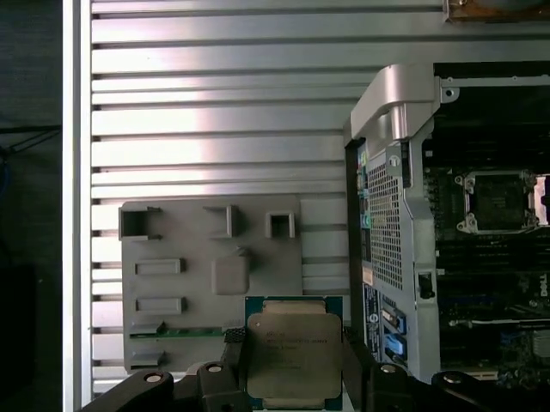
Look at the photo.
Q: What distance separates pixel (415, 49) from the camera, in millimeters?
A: 432 millimeters
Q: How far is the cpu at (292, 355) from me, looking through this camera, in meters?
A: 0.151 meters
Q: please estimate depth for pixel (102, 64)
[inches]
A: 17.0 inches
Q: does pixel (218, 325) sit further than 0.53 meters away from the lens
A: no
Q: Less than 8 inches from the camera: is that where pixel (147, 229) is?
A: no
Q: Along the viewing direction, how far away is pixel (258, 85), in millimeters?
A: 430 millimeters
